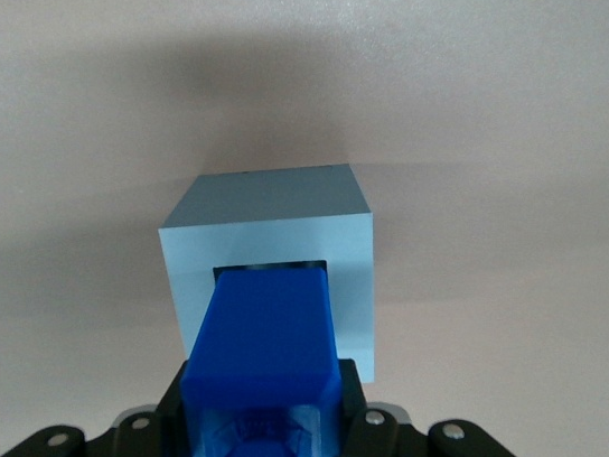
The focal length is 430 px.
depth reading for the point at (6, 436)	332 mm.
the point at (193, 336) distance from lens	205 mm.
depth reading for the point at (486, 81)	237 mm.
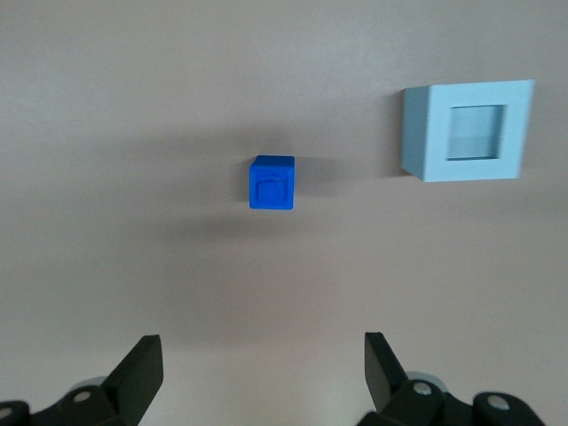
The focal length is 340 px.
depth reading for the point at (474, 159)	328 mm.
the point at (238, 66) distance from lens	377 mm.
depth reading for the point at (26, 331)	494 mm.
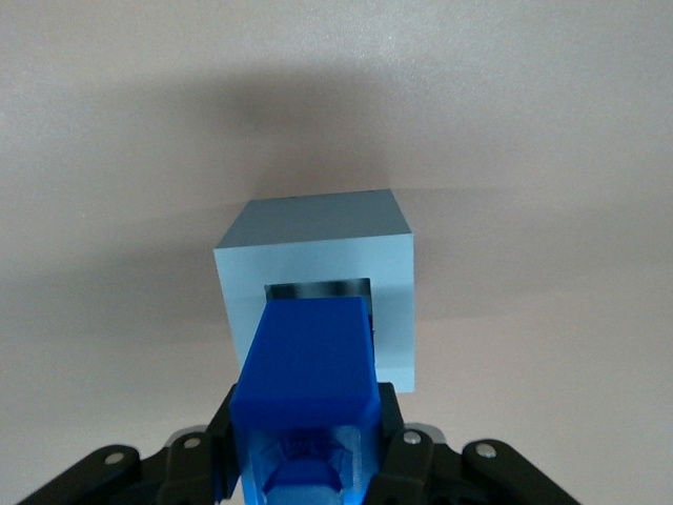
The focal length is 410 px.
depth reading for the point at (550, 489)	84 mm.
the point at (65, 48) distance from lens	221 mm.
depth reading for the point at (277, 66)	226 mm.
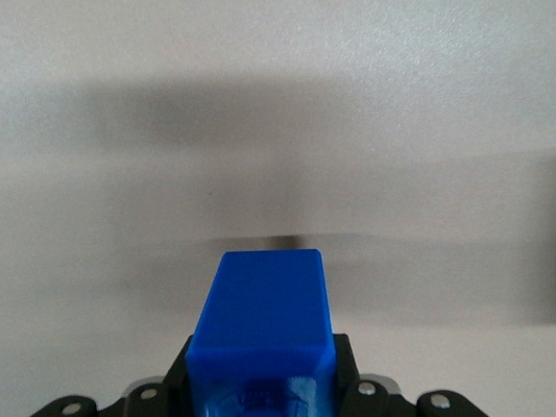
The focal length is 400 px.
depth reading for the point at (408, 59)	180 mm.
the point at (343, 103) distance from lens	188 mm.
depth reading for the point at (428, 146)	191 mm.
